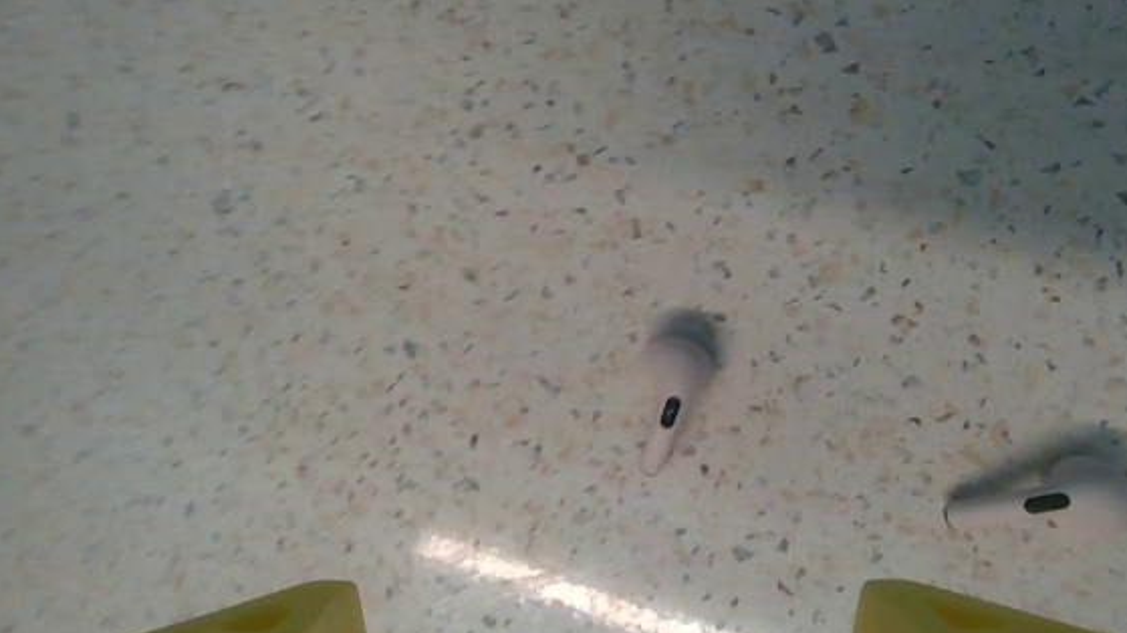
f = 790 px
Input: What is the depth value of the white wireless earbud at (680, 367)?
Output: 170 mm
